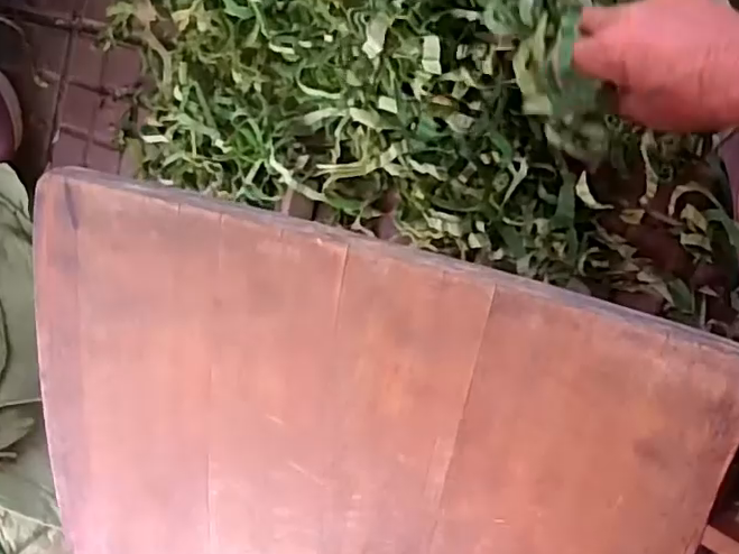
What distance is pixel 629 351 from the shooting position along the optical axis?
0.785ft

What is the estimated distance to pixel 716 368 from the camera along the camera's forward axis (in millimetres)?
231

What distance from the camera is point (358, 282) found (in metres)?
0.26

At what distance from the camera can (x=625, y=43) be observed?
304mm

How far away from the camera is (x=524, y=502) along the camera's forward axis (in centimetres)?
27.3

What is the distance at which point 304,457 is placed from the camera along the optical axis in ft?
0.97

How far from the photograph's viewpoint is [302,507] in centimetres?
30.8

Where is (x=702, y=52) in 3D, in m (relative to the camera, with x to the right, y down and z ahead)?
(0.149, -0.109, 0.283)

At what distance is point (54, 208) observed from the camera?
11.77 inches

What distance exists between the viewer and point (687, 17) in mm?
293
